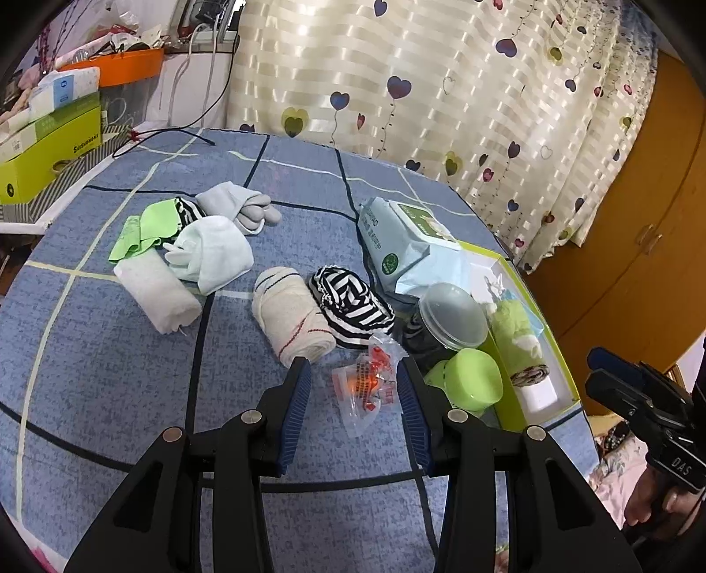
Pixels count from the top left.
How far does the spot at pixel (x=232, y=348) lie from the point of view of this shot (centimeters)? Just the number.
19.4
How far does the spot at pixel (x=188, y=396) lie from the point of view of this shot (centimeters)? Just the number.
15.6
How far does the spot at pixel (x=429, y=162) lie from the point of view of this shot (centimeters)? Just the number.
70.9
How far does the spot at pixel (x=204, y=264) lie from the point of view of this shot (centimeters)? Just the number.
19.5
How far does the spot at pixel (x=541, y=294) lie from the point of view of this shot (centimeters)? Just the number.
97.9
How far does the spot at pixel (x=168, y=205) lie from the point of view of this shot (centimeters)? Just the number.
21.8
